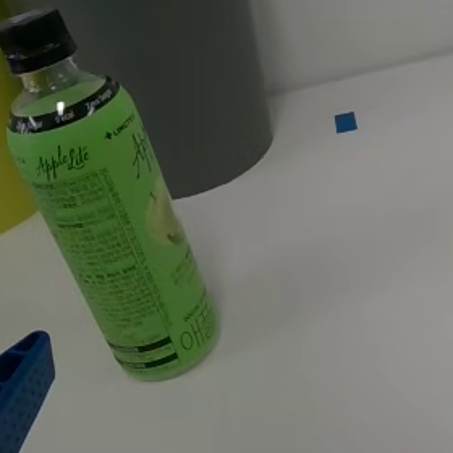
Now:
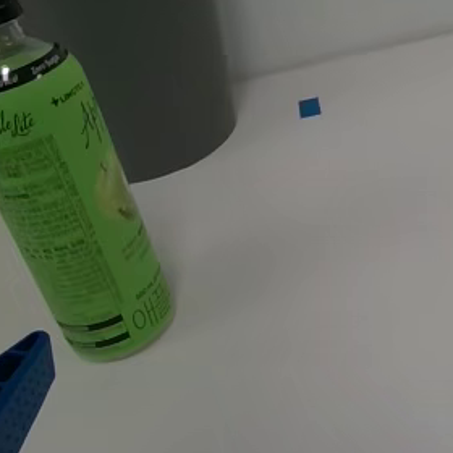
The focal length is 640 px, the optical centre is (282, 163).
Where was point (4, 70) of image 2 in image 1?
[59, 105]
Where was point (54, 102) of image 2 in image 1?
[107, 136]
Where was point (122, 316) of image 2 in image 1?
[170, 338]
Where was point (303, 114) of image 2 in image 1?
[339, 128]
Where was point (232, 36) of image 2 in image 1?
[267, 50]
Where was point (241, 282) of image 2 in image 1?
[284, 302]
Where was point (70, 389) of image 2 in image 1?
[121, 407]
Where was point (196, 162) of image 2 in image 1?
[235, 178]
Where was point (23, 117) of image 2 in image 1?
[79, 151]
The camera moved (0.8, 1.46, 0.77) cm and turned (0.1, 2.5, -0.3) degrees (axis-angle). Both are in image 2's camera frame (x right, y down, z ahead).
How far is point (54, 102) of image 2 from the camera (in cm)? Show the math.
Same point in image 1: (107, 136)
Lens distortion: small
Corrected for the turn = (107, 136) rotated by (-0.1, -2.5, 0.3) degrees = (77, 136)
Disparity in y = 136 − 102 = 34 px
Pixels from centre = 136 − 163 = -27 px
Depth = (focal length × move down − pixels from centre × move ahead) ÷ disparity = (640 × 1.46 − (-27) × 0.77) ÷ 34 = (934.4 − (-20.79)) ÷ 34 = 955.19 ÷ 34 = 28.1 cm
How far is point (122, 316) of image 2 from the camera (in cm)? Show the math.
Same point in image 1: (170, 338)
Lens distortion: small
Corrected for the turn = (170, 338) rotated by (-0.1, -2.5, 0.3) degrees = (140, 340)
Disparity in y = 340 − 316 = 24 px
Pixels from centre = 340 − 163 = 177 px
Depth = (focal length × move down − pixels from centre × move ahead) ÷ disparity = (640 × 1.46 − 177 × 0.77) ÷ 24 = (934.4 − 136.29) ÷ 24 = 798.11 ÷ 24 = 33.3 cm
